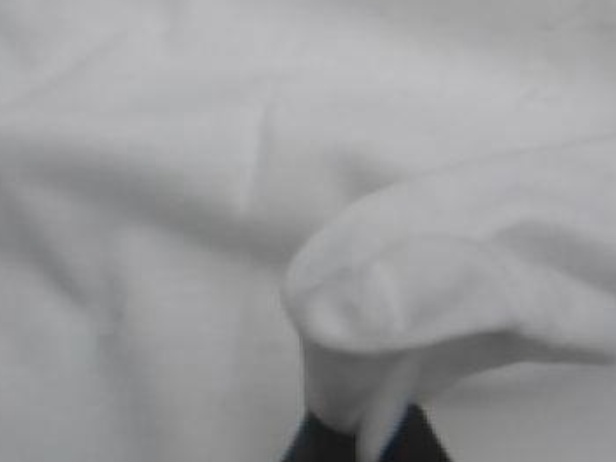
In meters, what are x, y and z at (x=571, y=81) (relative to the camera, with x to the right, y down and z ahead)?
(0.066, -0.037, 0.213)

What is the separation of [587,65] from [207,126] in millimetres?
98

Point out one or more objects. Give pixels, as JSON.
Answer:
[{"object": "T-shirt", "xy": [562, 261]}]

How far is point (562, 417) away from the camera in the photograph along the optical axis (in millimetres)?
201

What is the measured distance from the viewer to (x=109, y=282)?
23.0 centimetres

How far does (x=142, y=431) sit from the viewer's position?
222 millimetres

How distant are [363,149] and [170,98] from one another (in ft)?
0.18

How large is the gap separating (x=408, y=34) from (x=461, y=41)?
0.01 metres

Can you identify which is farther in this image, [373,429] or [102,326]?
[102,326]

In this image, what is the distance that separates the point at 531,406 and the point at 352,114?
0.278 feet

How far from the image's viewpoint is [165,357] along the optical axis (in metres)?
0.22

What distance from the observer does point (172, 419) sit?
0.22m

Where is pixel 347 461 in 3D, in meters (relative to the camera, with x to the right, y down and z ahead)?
(0.005, 0.027, 0.102)

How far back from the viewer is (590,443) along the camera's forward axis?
19.9 centimetres

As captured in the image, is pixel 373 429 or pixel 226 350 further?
pixel 226 350

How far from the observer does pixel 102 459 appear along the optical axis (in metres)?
0.23

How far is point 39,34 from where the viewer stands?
0.25m
